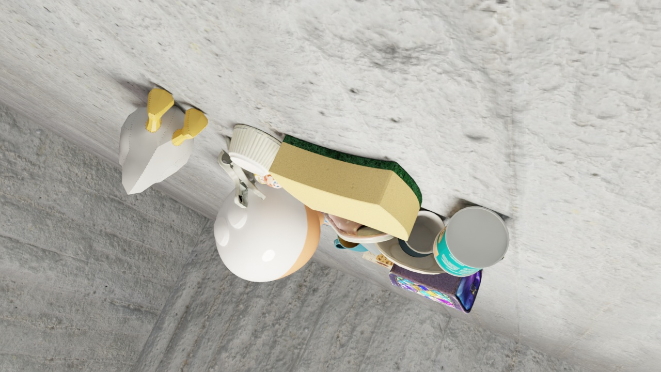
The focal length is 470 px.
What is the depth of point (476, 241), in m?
0.771
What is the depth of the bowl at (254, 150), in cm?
93.2
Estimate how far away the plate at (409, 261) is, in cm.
103.4
